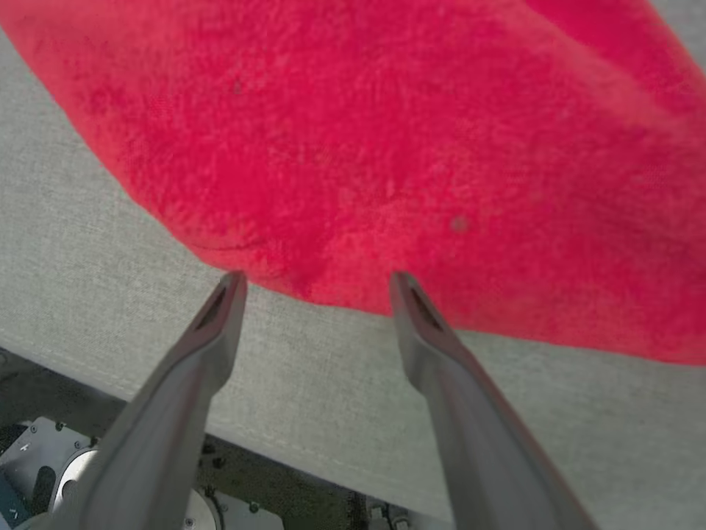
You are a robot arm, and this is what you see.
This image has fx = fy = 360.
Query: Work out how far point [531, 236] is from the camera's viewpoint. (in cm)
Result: 12.9 centimetres
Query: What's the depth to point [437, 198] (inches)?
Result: 5.1 inches
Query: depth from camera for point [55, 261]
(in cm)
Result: 14.4 centimetres
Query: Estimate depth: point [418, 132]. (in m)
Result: 0.127 metres
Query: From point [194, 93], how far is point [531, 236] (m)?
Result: 0.135 metres
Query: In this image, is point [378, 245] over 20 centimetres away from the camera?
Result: No
